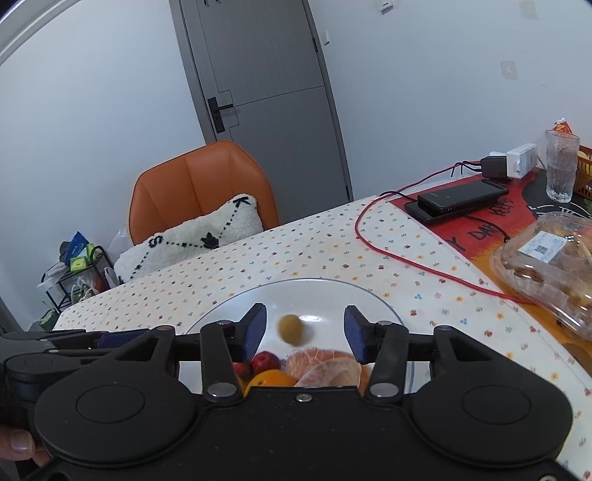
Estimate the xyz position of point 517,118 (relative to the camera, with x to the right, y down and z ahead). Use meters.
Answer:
(0.598, -0.354, 0.543)

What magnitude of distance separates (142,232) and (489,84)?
1.16 metres

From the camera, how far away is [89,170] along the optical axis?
1.43 meters

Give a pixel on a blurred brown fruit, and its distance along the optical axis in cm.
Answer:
(292, 329), 25.6 cm

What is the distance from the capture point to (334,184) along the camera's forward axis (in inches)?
77.87

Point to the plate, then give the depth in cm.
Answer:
[333,296], 26.4 cm

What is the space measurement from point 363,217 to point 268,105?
147.6 cm

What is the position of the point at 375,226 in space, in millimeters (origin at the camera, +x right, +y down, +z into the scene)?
(111, -27, 422)

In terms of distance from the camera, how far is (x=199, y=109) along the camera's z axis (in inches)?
59.44

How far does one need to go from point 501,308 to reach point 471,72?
31.15 inches

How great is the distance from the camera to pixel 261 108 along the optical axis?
1.62m

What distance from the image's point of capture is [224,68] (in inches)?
56.66

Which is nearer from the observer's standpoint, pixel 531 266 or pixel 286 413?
pixel 286 413

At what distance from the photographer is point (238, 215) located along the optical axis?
801 millimetres

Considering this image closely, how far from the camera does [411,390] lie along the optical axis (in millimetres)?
168

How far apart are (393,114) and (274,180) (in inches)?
37.24

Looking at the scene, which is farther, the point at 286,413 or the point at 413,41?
the point at 413,41

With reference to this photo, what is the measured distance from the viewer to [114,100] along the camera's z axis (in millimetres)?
1301

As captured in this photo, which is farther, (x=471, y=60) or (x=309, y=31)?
(x=309, y=31)
